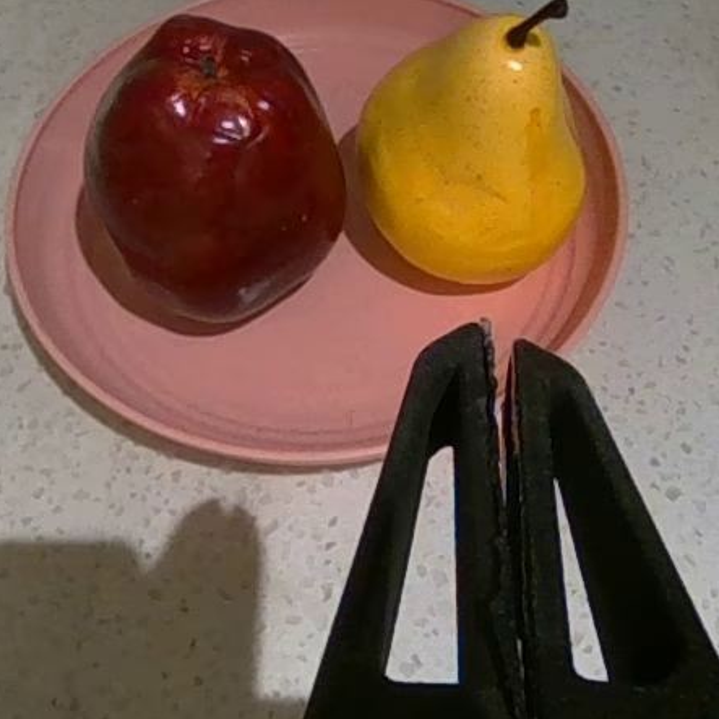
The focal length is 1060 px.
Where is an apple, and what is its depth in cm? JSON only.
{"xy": [211, 150], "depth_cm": 26.6}
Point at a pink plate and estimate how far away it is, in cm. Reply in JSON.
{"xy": [276, 388], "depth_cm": 31.4}
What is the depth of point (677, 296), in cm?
34.6
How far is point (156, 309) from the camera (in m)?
0.323
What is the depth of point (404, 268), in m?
0.334
